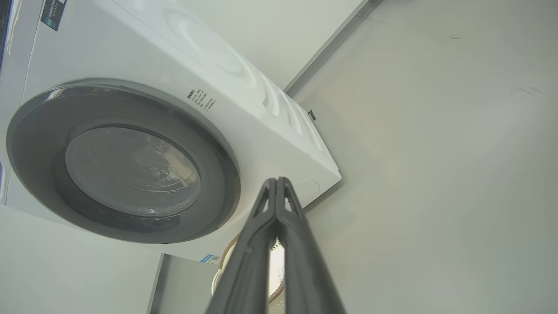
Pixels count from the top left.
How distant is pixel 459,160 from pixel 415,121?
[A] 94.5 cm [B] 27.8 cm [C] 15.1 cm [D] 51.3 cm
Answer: C
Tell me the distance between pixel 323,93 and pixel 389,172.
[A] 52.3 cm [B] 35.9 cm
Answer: A
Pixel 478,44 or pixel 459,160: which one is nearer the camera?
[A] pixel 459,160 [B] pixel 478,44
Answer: A
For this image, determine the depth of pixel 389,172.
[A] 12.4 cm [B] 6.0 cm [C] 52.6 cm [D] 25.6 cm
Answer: C
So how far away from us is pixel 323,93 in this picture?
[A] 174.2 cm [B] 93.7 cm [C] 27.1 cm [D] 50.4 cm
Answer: B
